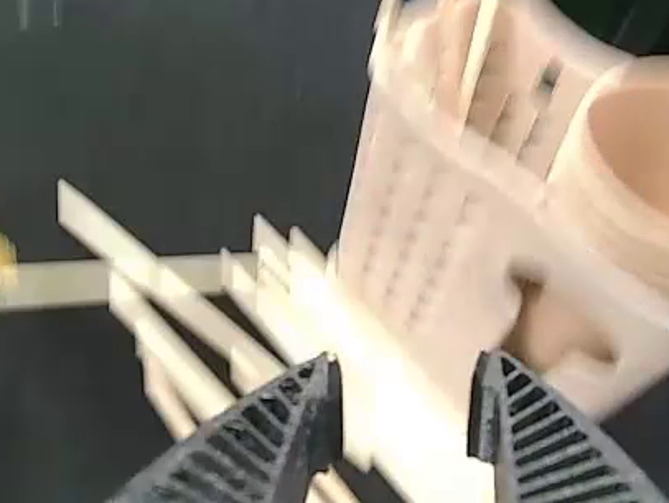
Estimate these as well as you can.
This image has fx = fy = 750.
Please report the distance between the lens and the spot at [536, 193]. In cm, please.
23.4 cm
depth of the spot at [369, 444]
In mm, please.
328 mm
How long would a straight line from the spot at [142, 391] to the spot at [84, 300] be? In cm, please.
5.2 cm
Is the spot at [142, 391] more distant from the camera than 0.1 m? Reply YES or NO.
YES
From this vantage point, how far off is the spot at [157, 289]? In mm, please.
354 mm
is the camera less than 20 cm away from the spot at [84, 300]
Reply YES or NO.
NO
